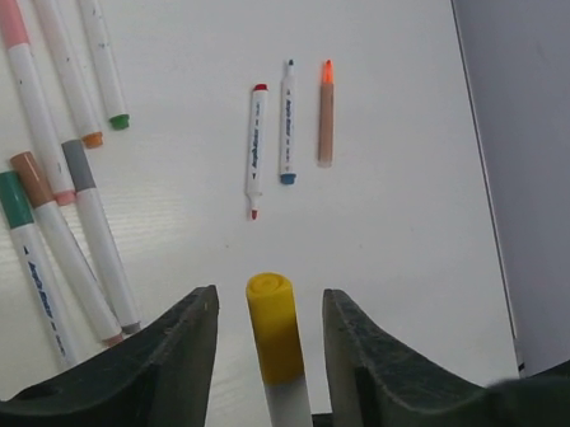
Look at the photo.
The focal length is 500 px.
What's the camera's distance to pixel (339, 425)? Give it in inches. 3.9 in
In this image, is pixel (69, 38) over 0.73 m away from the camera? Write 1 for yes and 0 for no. 0
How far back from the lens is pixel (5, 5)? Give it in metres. 0.283 m
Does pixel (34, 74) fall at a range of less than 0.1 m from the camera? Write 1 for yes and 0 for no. 0
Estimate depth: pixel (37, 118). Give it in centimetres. 28.5 cm
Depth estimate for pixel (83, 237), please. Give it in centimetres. 29.6 cm
